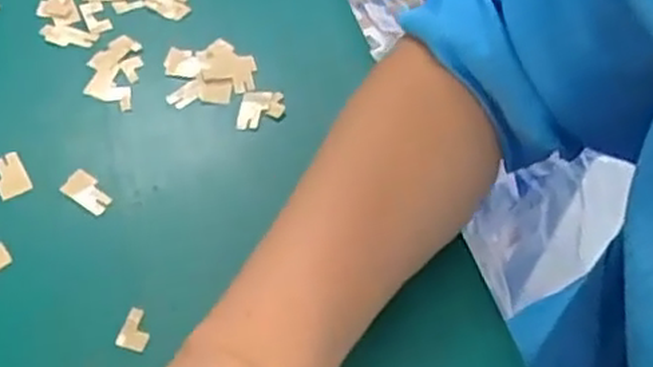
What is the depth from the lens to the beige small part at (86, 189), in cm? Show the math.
Opposite edges: (68, 177), (108, 206)
Actual size parallel to the image plane ≈ 2.5 cm
Size in pixels = sqrt((108 - 68)^2 + (206 - 177)^2) = 49 px
Focal length ≈ 810 px
Depth = focal length * actual size / size in pixels = 810 * 2.5 / 49 = 41.3 cm
